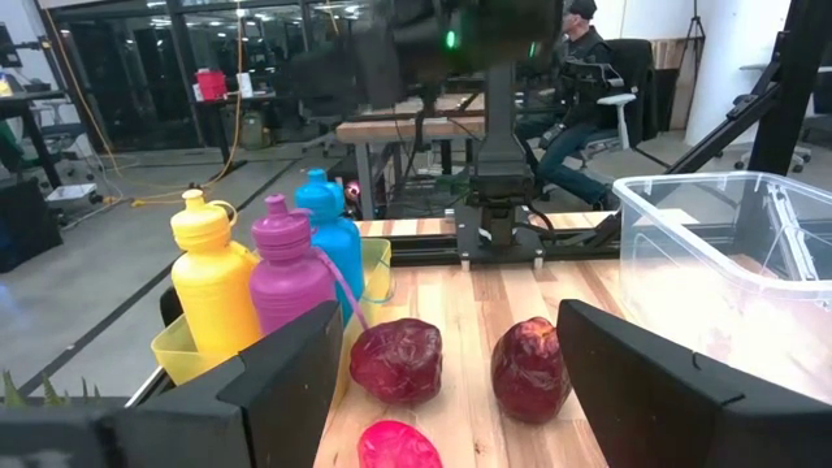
Is the separation between the yellow bin at pixel (176, 351) and the tool tip below 10 inches? nope
